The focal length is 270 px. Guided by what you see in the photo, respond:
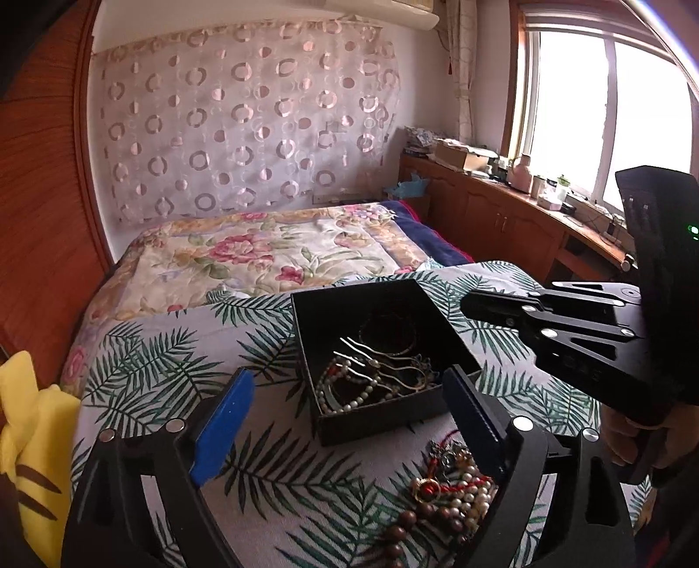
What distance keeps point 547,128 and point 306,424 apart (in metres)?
2.17

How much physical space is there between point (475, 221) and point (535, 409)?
154.2cm

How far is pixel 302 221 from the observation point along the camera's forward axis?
4.100ft

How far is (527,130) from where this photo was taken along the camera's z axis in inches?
53.32

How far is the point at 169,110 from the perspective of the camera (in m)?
1.17

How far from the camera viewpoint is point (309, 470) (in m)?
0.17

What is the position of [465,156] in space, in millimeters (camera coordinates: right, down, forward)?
(749, -913, 1446)

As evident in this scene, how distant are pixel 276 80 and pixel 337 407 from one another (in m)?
2.02

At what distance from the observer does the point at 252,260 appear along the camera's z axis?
0.93 meters

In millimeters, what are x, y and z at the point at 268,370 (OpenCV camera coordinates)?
(-77, 69, 241)

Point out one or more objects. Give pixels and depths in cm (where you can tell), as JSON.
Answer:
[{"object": "leaf-print cloth", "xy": [175, 372], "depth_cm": 22.3}, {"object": "yellow plush toy", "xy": [31, 437]}, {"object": "floral quilt", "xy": [262, 254], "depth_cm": 97.3}, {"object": "wooden counter", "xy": [503, 206], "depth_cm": 127.3}, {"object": "black open box", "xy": [376, 350], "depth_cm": 26.0}]

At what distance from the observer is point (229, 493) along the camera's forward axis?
0.475 feet

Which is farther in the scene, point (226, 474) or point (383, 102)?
point (383, 102)

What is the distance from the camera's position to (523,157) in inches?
47.75

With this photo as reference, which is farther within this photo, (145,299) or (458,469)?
(145,299)

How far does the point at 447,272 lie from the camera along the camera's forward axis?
0.40 metres

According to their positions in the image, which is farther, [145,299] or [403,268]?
[403,268]

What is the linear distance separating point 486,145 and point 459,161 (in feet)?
1.47
